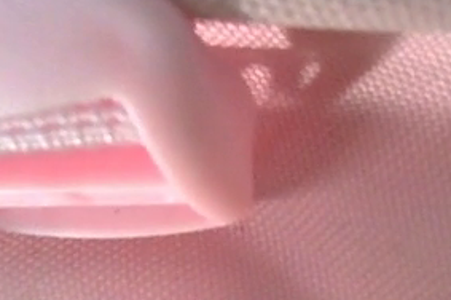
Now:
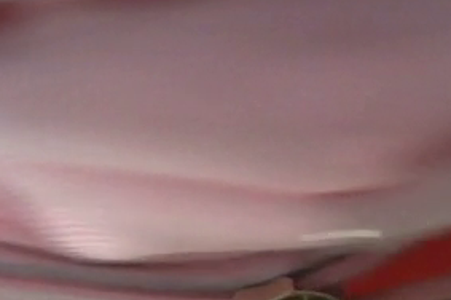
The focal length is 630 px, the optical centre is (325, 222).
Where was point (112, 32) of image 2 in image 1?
hidden
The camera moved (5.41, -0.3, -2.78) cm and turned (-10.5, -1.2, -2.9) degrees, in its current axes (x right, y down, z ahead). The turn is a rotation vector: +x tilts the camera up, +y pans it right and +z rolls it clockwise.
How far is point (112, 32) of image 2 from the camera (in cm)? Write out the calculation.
Match in image 1: hidden, so can't triangulate
Depth ≈ 14.9 cm
